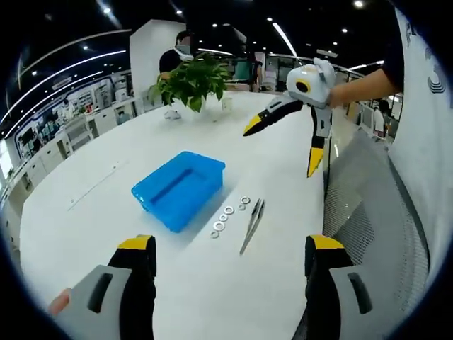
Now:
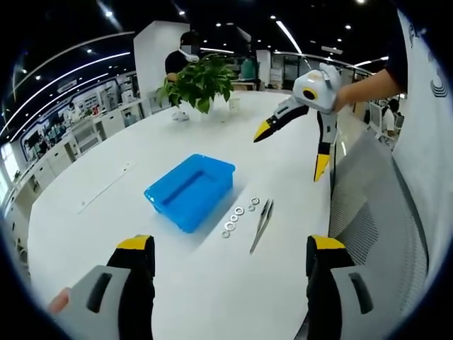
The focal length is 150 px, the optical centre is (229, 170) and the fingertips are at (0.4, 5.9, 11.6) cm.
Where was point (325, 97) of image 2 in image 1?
[319, 90]
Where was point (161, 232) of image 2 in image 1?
[151, 231]
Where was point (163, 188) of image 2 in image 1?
[151, 186]
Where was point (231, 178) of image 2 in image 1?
[221, 175]
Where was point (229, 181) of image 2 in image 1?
[219, 179]
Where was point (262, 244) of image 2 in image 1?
[253, 245]
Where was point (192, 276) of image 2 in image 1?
[180, 277]
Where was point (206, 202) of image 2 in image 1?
[194, 200]
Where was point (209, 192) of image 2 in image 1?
[198, 190]
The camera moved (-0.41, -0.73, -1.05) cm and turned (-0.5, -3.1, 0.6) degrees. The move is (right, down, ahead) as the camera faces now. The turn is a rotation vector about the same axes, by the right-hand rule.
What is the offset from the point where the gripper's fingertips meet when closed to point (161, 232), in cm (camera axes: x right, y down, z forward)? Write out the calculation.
Match in image 1: (151, 231)
Lens distortion: too large to triangulate
Estimated depth ≈ 25.1 cm
Right of the camera ≈ -13.1 cm
Down from the camera ≈ 12.1 cm
Offset = (right, down, depth) - fingertips = (-13.1, 12.1, 25.1) - (0.4, 5.9, 11.6) = (-13.5, 6.2, 13.5) cm
Would closing now pinch that exact spot? no
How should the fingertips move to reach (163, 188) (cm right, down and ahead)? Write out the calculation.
Match in image 1: (151, 186)
Lens distortion: small
Without the rotation = (151, 186) rotated by (0.5, 3.1, -0.6) degrees = (161, 185)
Parallax in y = 185 - 188 = -3 px, too small to triangulate
Estimated depth ≈ 30.5 cm
Right of the camera ≈ -14.6 cm
Down from the camera ≈ 4.0 cm
Offset = (right, down, depth) - fingertips = (-14.6, 4.0, 30.5) - (0.4, 5.9, 11.6) = (-15.0, -1.9, 18.9) cm
Would closing now pinch that exact spot? no
